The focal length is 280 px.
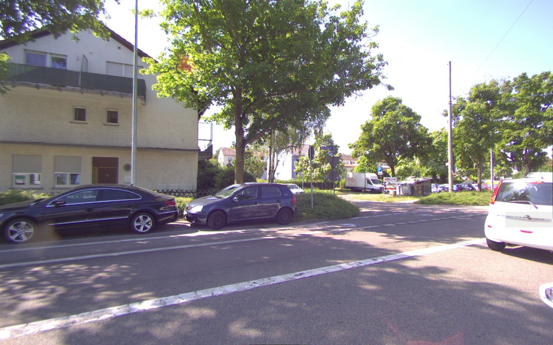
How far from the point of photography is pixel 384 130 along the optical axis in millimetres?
26942

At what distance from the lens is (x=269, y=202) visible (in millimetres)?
10183

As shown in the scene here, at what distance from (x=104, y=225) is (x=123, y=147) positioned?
31.8 feet

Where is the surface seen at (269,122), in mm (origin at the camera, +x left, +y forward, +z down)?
(433, 12997, -2283)

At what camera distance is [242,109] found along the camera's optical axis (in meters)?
13.2

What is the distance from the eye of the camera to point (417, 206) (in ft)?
53.4

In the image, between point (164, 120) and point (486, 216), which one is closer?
point (486, 216)

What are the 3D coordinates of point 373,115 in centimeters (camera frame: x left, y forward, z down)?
(-929, 2770, -556)

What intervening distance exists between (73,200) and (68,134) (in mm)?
10744

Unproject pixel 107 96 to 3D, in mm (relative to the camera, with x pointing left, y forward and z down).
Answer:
(9707, 16090, -4271)

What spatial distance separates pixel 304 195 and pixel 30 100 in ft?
50.4

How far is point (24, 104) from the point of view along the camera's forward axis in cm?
1504

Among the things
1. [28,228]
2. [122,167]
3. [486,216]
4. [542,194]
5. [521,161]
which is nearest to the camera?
[486,216]

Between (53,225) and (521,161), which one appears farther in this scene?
(521,161)

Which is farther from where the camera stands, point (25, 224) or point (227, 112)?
point (227, 112)

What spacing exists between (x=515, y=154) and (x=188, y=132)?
1344 inches

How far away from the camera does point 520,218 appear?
18.2 ft

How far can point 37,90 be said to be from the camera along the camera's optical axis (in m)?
15.1

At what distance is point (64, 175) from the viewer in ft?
51.9

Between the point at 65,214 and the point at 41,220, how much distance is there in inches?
20.2

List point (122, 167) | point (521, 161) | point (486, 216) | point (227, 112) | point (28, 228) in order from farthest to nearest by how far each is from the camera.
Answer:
point (521, 161) > point (122, 167) > point (227, 112) > point (28, 228) > point (486, 216)

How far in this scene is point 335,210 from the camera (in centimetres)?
1250

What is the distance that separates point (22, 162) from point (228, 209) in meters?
13.3
